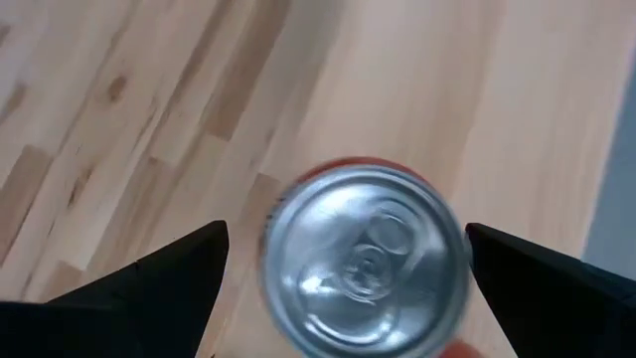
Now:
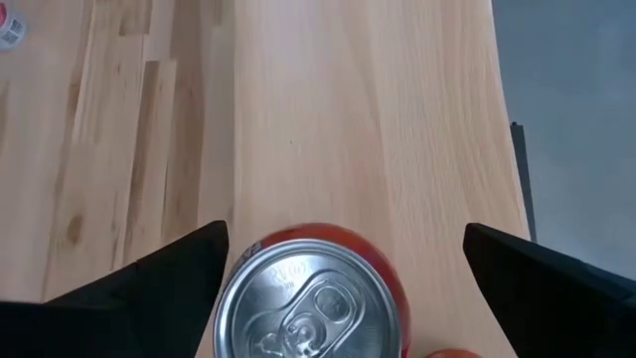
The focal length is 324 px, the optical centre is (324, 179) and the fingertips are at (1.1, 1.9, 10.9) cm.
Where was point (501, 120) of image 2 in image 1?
[599, 154]
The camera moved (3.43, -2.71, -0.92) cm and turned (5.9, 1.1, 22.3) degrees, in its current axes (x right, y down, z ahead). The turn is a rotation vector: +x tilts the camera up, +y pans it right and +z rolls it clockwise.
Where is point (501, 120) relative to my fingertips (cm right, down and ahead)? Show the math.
Same point in image 1: (599, 154)
Lens distortion: small
With the camera's turn undone = (599, 154) rotated by (-5.9, -1.1, -22.3) degrees = (561, 89)
Parallax in x = 561 − 501 = 60 px
Pixels from centre = 561 − 324 = 237 px
Depth = (focal length × move right − pixels from centre × move ahead) ÷ parallax = (324 × 3.43 − 237 × (-0.92)) ÷ 60 = (1111.32 − (-218.04)) ÷ 60 = 1329.36 ÷ 60 = 22.2 cm
Right of the camera = (x − centre x) × depth ÷ focal length = (501 − 324) × 22.2 ÷ 324 = 12.1 cm
Down from the camera = (y − centre y) × depth ÷ focal length = (120 − 179) × 22.2 ÷ 324 = -4.0 cm
From the fingertips = (right, down, depth) − fingertips = (12.1, -4.0, 22.2) − (1.1, 1.9, 10.9) = (11.0, -5.9, 11.3) cm
Between the fingers? no
